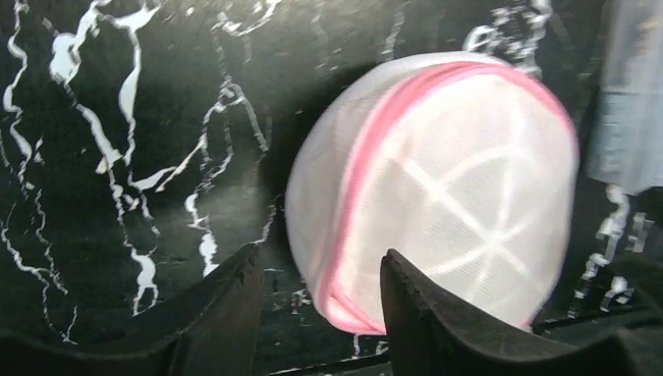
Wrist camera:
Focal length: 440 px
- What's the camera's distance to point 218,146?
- 0.224 m.
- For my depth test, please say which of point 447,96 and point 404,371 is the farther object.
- Point 447,96.
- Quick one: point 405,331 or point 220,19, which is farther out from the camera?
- Point 220,19.
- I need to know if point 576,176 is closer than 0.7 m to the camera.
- Yes.
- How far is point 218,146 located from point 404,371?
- 0.159 m.
